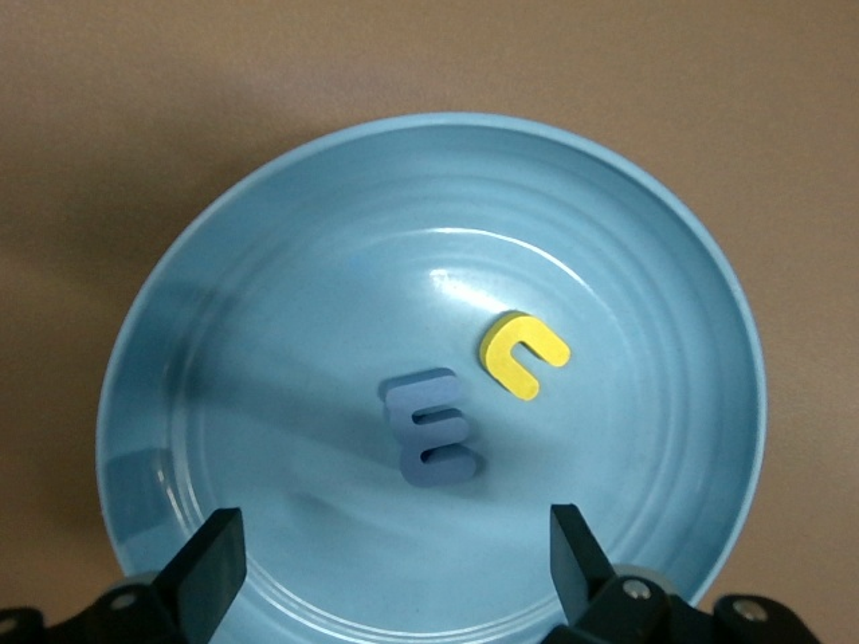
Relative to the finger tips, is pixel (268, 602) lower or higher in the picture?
Lower
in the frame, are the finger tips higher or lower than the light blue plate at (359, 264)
Lower
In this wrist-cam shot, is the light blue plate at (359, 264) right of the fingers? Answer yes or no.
No
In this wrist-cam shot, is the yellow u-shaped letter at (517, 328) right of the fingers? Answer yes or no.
Yes
